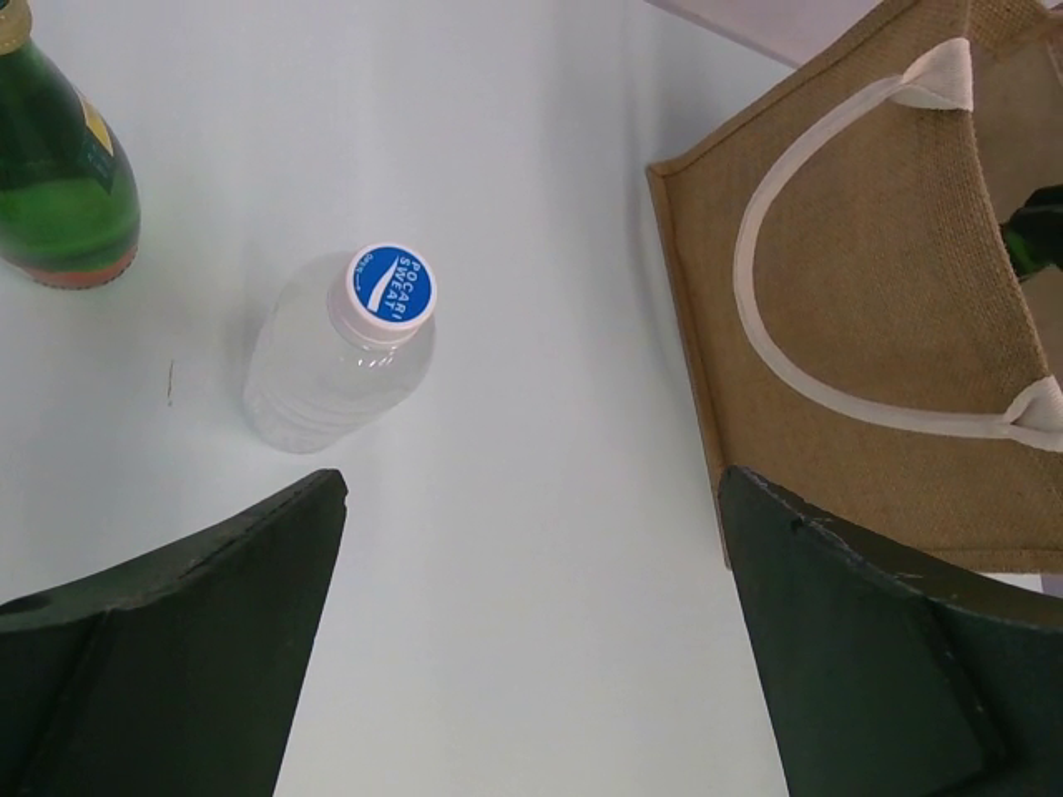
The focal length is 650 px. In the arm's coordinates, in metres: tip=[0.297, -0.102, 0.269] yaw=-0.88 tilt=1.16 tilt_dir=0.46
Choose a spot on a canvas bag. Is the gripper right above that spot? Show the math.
Canvas bag: at (869, 366)
Where the gripper would land: (328, 526)
Offset right in the picture: about 0.265 m
Offset up in the picture: about 0.086 m
Picture right, in the arm's axes = (cos(yaw), sin(yaw)) = (cos(-0.88), sin(-0.88)) = (0.637, -0.771)
Picture up, in the arm's axes = (-sin(yaw), cos(yaw)) = (0.771, 0.637)
Move = offset right * picture right + offset up * picture up = 0.265 * (0.637, -0.771) + 0.086 * (0.771, 0.637) = (0.235, -0.150) m
Target = tip + move = (0.297, -0.102) + (0.235, -0.150) = (0.532, -0.252) m
Length of the move = sqrt(0.235^2 + (-0.150)^2) = 0.279 m
Lined up (within 0.02 m)? 0.279 >= 0.02, so no
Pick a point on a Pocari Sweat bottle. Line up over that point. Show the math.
Pocari Sweat bottle: at (349, 332)
Where the gripper would land: (328, 526)
Offset right in the picture: about -0.031 m, ignoring height (the point only appears right of the landing spot because of the viewpoint)
Offset up in the picture: about 0.053 m
Picture right, in the arm's axes = (cos(yaw), sin(yaw)) = (cos(-0.88), sin(-0.88)) = (0.637, -0.771)
Picture up, in the arm's axes = (-sin(yaw), cos(yaw)) = (0.771, 0.637)
Move = offset right * picture right + offset up * picture up = -0.031 * (0.637, -0.771) + 0.053 * (0.771, 0.637) = (0.021, 0.058) m
Target = tip + move = (0.297, -0.102) + (0.021, 0.058) = (0.318, -0.044) m
Length of the move = sqrt(0.021^2 + 0.058^2) = 0.062 m
Lined up before the move (within 0.02 m)? 0.062 >= 0.02, so no
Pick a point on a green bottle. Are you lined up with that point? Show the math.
Green bottle: at (68, 190)
Where the gripper would land: (328, 526)
Offset right in the picture: about -0.126 m
Offset up in the picture: about 0.124 m
Picture right, in the arm's axes = (cos(yaw), sin(yaw)) = (cos(-0.88), sin(-0.88)) = (0.637, -0.771)
Picture up, in the arm's axes = (-sin(yaw), cos(yaw)) = (0.771, 0.637)
Move = offset right * picture right + offset up * picture up = -0.126 * (0.637, -0.771) + 0.124 * (0.771, 0.637) = (0.015, 0.176) m
Target = tip + move = (0.297, -0.102) + (0.015, 0.176) = (0.312, 0.074) m
Length of the move = sqrt(0.015^2 + 0.176^2) = 0.177 m
Lined up (within 0.02 m)? 0.177 >= 0.02, so no
